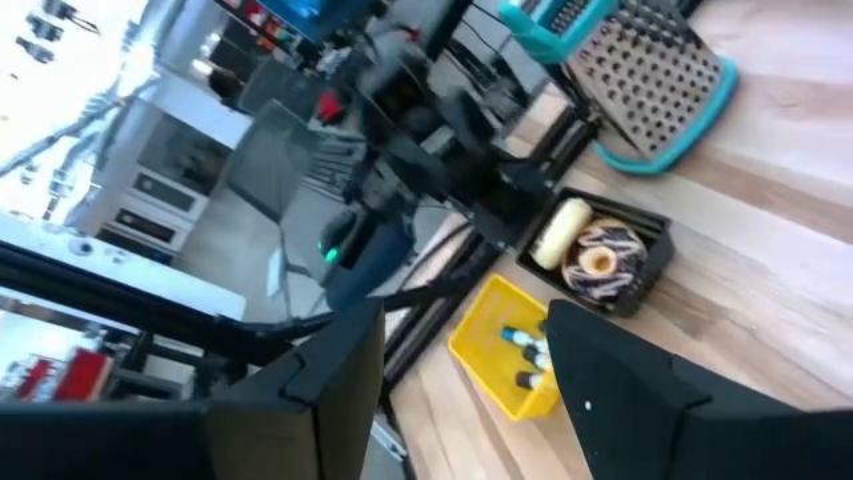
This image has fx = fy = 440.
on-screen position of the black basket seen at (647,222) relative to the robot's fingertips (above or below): above
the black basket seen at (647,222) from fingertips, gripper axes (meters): 0.204 right, 0.076 down, 0.311 forward
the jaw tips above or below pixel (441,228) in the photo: below
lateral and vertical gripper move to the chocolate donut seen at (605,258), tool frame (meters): 0.168 right, 0.113 down
